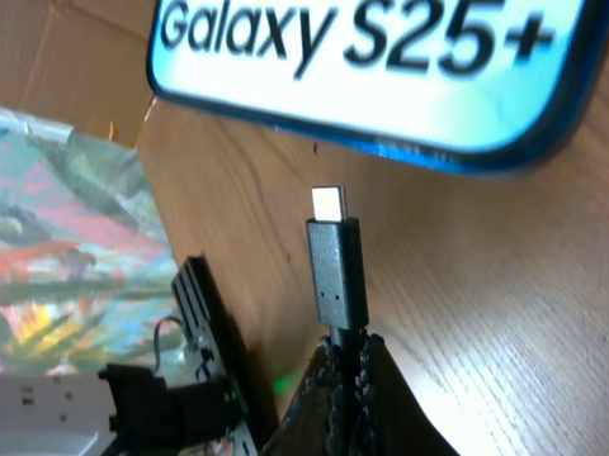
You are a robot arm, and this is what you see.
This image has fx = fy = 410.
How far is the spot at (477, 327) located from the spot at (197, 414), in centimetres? Straight line: 28.3 cm.
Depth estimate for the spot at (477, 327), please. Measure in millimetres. That's 291 mm.
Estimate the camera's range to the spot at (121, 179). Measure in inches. That's 34.6 in.
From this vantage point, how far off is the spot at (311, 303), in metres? Estimated at 0.418 m.
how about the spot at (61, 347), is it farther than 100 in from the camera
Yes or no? No.
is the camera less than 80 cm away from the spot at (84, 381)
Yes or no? Yes.
